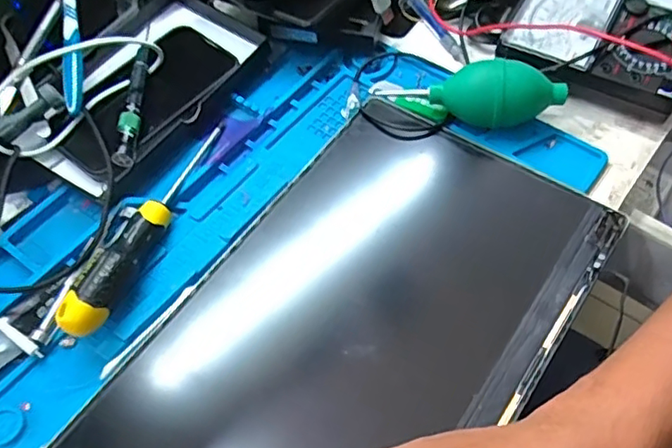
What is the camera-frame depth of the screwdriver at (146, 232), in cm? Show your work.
Edge pixels: (220, 127), (64, 334)
Physical size parallel to the image plane ≈ 18.2 cm
Apparent size = √((220 − 64)² + (334 − 127)²) = 259 px
Focal length ≈ 550 px
Depth = focal length × physical size / apparent size = 550 × 18.2 / 259 = 38.6 cm
